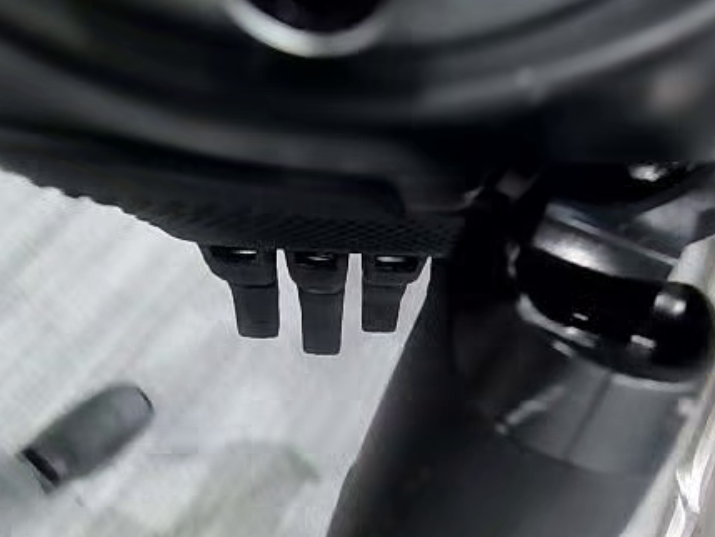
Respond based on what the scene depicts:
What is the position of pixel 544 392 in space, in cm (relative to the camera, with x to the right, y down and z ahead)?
(2.3, 1.5, 5.9)

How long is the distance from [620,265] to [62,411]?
0.634 m

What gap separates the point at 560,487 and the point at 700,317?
0.027m

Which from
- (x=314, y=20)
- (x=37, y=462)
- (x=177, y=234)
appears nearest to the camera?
(x=314, y=20)

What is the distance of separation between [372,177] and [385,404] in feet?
0.123

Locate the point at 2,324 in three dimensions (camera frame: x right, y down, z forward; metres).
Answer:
(-0.389, 0.064, 0.570)

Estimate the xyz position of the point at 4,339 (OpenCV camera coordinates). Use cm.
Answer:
(-38.6, 8.0, 56.6)

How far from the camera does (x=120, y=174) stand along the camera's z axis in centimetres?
6.9

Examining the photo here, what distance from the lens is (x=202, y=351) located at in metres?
0.616

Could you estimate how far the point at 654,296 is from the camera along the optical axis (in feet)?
0.198

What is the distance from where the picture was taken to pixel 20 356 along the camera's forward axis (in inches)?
22.22

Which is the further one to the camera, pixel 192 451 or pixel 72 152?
pixel 192 451

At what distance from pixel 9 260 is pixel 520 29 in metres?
0.674

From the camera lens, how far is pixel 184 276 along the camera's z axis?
63.5cm

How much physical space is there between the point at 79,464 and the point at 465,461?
59.7cm

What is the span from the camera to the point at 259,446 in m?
0.601

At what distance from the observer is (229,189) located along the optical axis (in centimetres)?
7.0

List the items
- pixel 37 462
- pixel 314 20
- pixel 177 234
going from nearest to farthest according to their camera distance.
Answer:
pixel 314 20 → pixel 177 234 → pixel 37 462

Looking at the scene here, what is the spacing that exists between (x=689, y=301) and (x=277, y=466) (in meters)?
0.607

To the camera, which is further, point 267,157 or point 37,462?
point 37,462

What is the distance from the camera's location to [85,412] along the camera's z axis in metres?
0.556

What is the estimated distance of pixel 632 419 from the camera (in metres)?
0.057
